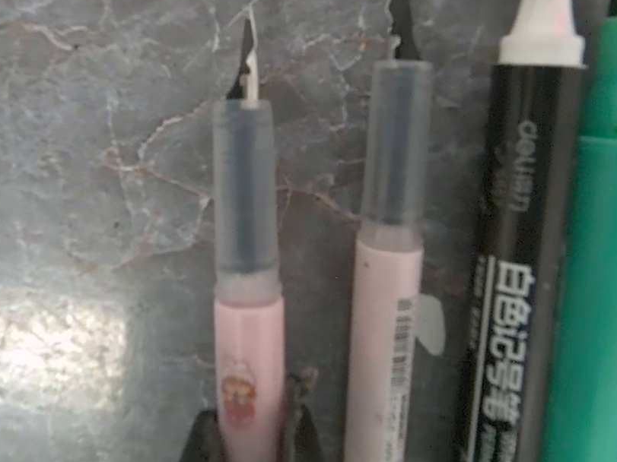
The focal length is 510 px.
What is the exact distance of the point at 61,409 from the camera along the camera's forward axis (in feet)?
0.348

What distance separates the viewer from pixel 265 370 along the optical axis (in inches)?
3.49

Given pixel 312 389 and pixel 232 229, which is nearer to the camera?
pixel 232 229

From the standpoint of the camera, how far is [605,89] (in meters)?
0.092

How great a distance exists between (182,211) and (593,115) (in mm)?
75

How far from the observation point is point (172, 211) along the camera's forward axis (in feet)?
0.324

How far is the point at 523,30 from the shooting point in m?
0.088

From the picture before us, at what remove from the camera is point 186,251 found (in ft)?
0.331

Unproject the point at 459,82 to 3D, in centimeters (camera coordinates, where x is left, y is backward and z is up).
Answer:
(-2.8, -9.9, 2.7)

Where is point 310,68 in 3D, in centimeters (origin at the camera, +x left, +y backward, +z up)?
(0.0, -9.5, 2.9)

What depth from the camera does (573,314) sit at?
0.098 m

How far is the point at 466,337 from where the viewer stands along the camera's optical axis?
0.340 feet

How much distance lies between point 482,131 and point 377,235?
0.029 m

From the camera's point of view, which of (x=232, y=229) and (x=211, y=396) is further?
(x=211, y=396)

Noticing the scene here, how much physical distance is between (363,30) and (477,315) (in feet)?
0.173

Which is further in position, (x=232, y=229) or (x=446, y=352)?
(x=446, y=352)

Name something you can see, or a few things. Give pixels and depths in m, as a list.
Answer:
- pink pen barrel (248, 311): 0.086 m
- black marker (522, 278): 0.094 m

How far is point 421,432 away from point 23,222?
0.291ft
